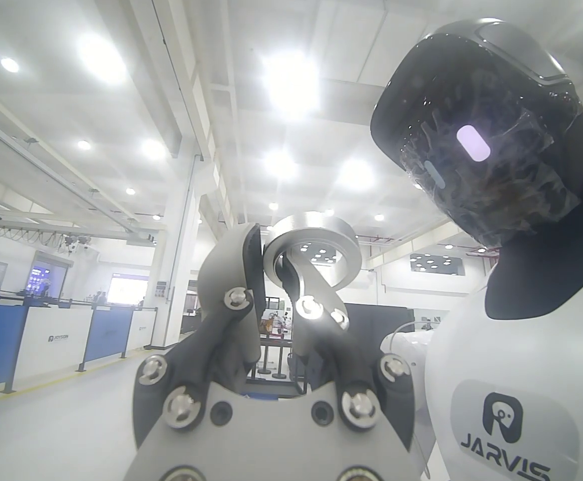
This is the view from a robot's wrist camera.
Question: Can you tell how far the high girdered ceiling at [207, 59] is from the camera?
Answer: approx. 13.4 ft

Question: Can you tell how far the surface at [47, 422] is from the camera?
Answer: approx. 6.5 ft

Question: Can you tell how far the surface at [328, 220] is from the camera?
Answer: approx. 0.4 ft

